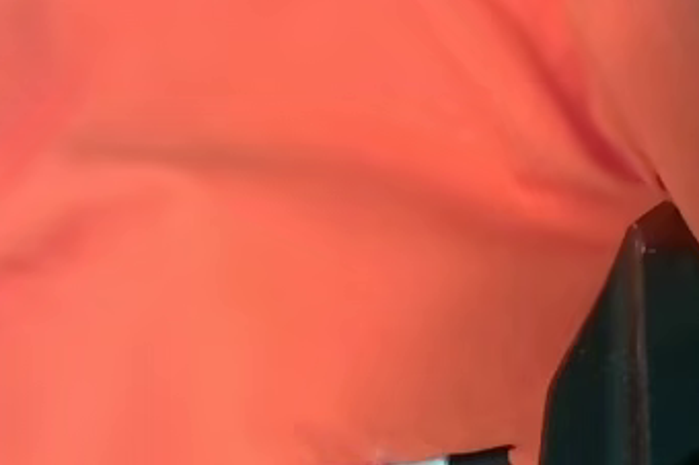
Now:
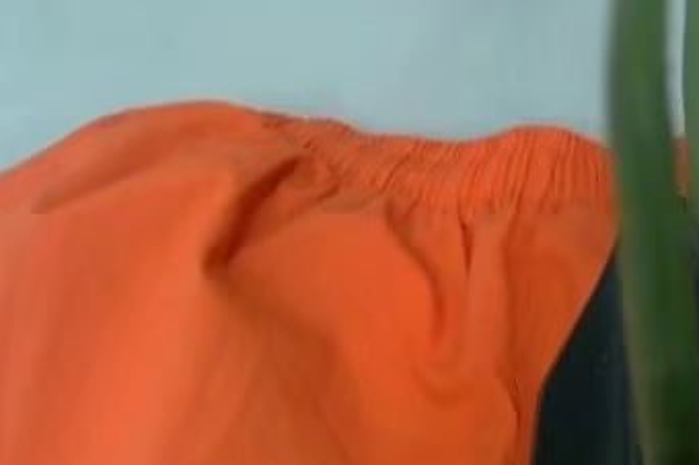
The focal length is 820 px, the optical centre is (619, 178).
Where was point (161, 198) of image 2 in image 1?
out of view
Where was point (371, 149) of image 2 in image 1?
out of view
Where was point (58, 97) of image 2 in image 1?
out of view
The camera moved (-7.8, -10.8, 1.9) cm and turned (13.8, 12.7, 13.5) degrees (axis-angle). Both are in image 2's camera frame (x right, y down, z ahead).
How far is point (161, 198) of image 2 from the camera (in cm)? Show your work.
In image 1: out of view, so can't triangulate
Depth by eye ≈ 20.5 cm
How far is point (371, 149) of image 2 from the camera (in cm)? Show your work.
In image 1: out of view, so can't triangulate
Depth by eye ≈ 24.4 cm
